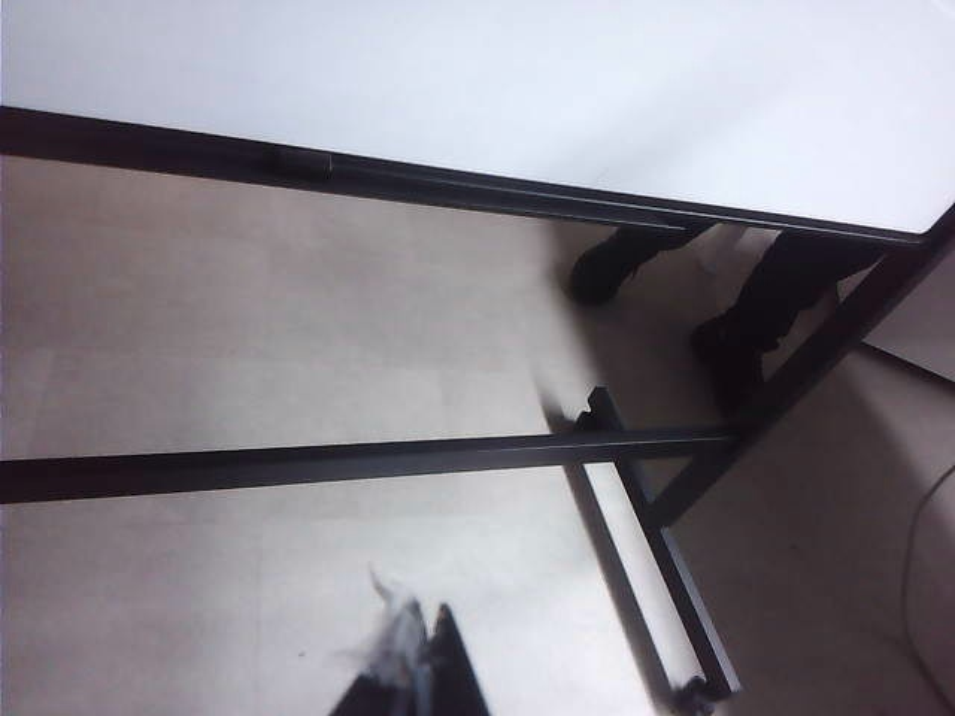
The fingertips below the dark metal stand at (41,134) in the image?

Yes.

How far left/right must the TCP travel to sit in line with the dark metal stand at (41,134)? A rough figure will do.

24cm to the left, roughly.

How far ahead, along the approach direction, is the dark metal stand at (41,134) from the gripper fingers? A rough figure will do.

Close to 31cm.

